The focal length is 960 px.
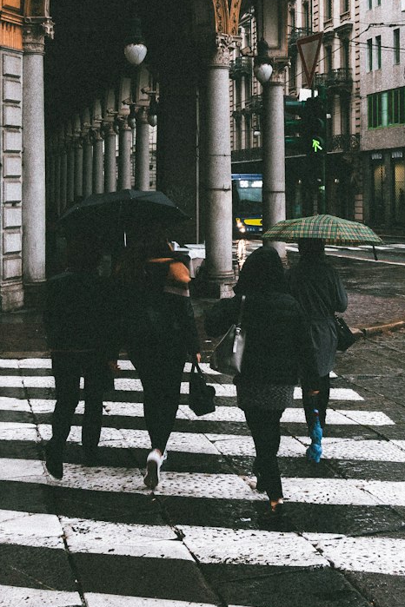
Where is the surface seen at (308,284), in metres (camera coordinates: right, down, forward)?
(0.78, -0.14, 7.08)

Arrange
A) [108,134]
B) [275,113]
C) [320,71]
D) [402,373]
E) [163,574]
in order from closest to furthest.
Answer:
[163,574] < [402,373] < [275,113] < [108,134] < [320,71]

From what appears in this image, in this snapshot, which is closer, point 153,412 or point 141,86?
point 153,412

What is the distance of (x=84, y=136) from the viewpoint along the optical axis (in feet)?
118

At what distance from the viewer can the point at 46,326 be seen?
681 centimetres

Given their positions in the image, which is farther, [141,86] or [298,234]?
[141,86]

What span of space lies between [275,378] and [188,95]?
14.1 metres

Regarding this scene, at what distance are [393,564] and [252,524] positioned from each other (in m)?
0.98

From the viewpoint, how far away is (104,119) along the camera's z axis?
95.4 ft

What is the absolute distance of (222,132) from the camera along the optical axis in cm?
1580

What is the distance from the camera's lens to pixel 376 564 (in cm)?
511

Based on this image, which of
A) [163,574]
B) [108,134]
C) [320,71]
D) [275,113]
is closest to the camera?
[163,574]

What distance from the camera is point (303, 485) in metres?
6.52

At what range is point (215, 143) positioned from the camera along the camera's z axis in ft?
51.7

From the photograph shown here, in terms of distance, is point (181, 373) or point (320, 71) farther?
point (320, 71)

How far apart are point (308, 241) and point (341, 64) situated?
47.7 meters

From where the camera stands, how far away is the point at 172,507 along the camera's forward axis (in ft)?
20.2

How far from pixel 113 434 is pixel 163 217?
1832 millimetres

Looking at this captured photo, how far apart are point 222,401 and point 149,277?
311cm

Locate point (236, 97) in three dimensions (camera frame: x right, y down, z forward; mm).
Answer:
(2267, -13915, 63952)

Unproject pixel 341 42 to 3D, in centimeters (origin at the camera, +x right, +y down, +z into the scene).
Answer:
(779, -1471, 5259)

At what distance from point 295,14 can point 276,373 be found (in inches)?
2287

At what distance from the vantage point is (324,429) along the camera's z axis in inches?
315
